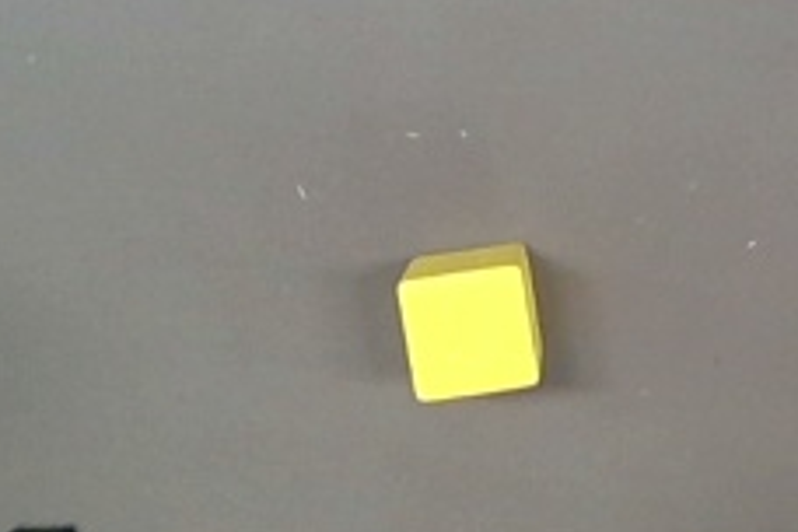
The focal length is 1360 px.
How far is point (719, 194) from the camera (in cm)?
57.6
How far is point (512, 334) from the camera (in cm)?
53.3
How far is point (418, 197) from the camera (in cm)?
57.9
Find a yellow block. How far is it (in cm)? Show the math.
Pixel: (470, 302)
Opposite edges: (460, 255), (480, 393)
Size in pixels = √((480 − 460)² + (393 − 255)²) = 139 px
True size ≈ 5.5 cm
Depth = focal length × true size / size in pixels = 1360 × 5.5 / 139 = 53.8 cm
